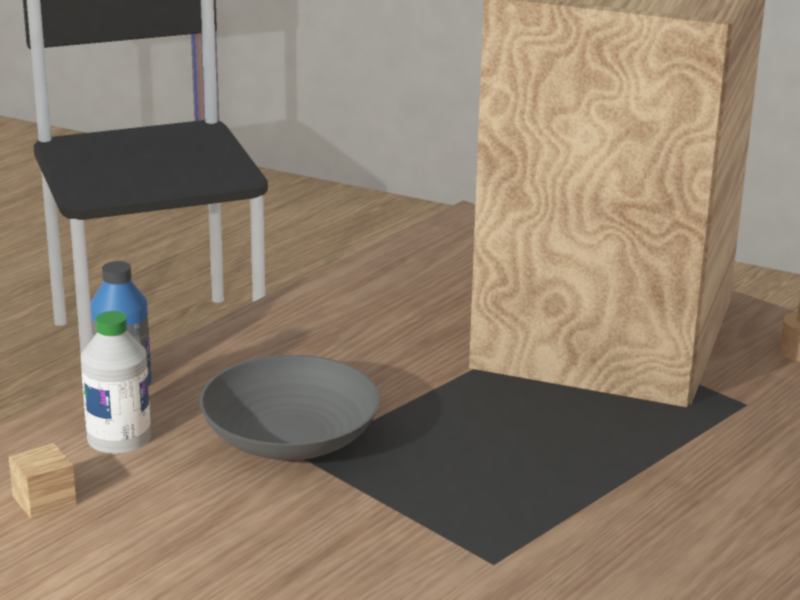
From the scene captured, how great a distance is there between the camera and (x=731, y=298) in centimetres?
202.8

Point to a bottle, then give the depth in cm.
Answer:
[115,387], 165.9 cm

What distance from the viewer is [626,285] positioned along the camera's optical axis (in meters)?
1.756

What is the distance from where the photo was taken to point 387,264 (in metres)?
2.098

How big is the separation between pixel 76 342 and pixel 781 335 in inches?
89.83

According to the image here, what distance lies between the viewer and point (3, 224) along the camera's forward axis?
14.564ft

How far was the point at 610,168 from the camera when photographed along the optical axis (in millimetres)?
1706

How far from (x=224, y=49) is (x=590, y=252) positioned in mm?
3109

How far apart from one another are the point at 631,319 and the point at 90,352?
562 mm

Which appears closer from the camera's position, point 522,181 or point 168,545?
point 168,545

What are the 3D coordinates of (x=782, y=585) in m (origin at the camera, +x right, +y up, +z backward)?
(0.344, -0.257, -1.512)

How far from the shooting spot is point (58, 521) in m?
1.584

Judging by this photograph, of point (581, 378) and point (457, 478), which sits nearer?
point (457, 478)

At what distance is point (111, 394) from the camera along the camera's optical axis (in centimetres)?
166.2

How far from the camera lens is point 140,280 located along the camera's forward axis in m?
4.153

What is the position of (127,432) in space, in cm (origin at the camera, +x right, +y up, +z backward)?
(-27.3, -13.3, -168.6)

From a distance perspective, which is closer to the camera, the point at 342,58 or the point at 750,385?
the point at 750,385

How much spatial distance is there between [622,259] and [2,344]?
7.858 ft
